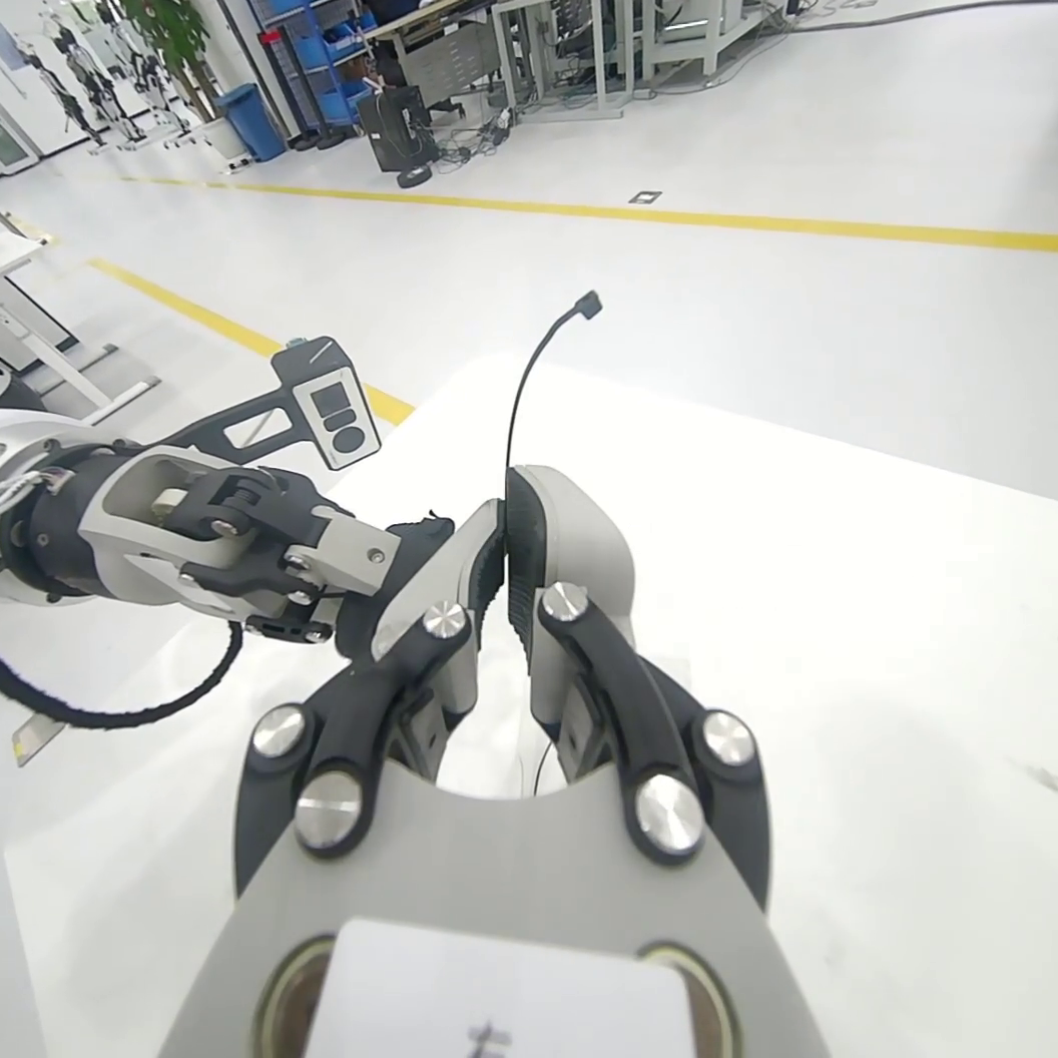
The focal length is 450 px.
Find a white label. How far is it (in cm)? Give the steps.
Location: (405, 990)
Edge pixels: (324, 988), (684, 988)
Size in pixels = 684 - 324 = 360 px
Actual size: about 3.6 cm
Distance = focal length * actual size / size in pixels = 450 * 3.6 / 360 = 4.5 cm
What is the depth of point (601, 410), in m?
0.450
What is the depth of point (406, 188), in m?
3.166
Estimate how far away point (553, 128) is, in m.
3.137
